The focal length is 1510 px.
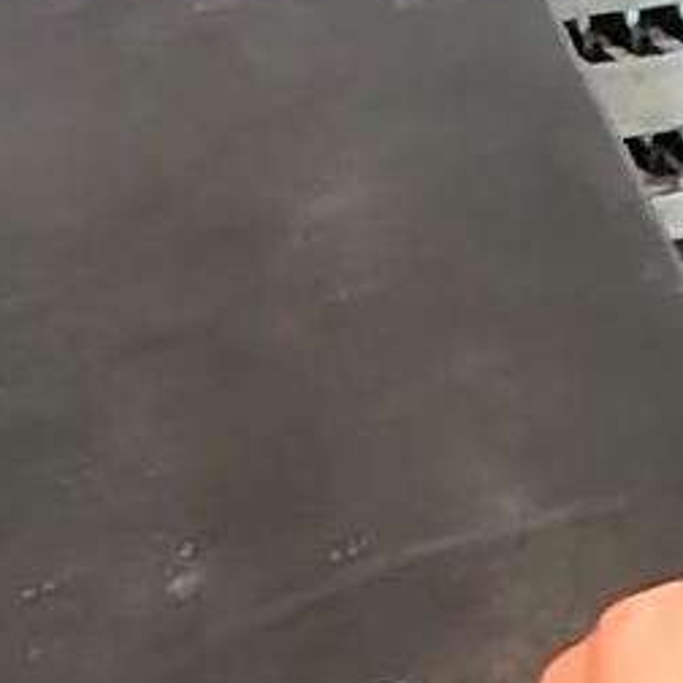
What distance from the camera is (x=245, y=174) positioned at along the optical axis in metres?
0.404

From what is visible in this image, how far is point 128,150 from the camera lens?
0.411m

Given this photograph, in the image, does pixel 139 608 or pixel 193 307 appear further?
pixel 193 307

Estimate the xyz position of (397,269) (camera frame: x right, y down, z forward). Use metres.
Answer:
(0.014, -0.018, 0.380)

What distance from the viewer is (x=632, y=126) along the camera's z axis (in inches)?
43.99

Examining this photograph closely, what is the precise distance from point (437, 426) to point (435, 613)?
49mm

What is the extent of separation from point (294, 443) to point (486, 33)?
0.156 m

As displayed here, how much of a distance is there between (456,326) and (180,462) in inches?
3.04

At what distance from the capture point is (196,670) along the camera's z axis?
1.006ft

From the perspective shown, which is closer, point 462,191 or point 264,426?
point 264,426

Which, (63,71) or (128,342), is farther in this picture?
(63,71)

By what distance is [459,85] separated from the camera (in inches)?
16.74

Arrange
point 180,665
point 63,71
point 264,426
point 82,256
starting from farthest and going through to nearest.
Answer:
1. point 63,71
2. point 82,256
3. point 264,426
4. point 180,665

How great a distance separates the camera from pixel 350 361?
36.1cm

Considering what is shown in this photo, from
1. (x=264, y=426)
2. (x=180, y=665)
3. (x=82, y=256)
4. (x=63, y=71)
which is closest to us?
(x=180, y=665)

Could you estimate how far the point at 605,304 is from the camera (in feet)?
1.209

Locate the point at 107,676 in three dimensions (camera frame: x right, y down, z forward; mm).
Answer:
(-47, 67, 305)

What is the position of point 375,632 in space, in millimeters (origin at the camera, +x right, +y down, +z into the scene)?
(7, 60, 311)

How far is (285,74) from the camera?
0.428 meters

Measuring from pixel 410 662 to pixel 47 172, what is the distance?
0.174 m

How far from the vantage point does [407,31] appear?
439 mm

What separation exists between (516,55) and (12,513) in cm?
19.5

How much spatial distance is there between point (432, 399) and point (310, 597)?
0.199 feet
